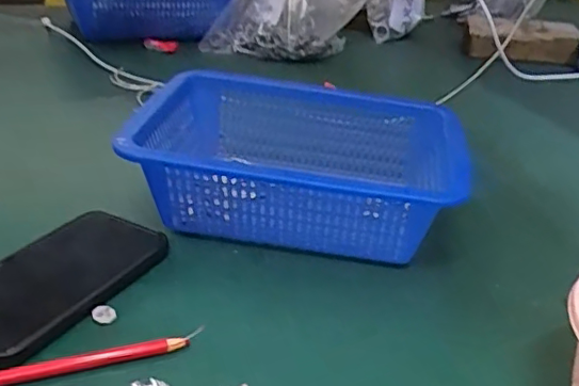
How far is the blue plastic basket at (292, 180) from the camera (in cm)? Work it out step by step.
Endpoints: (112, 139), (471, 192)
Real span ~ 30.8 cm
Span in the image = sqrt((471 - 112)**2 + (192 - 139)**2) = 363 px
Focal length ~ 630 px
Distance from the camera = focal length * real span / span in the image = 630 * 30.8 / 363 = 53.5 cm
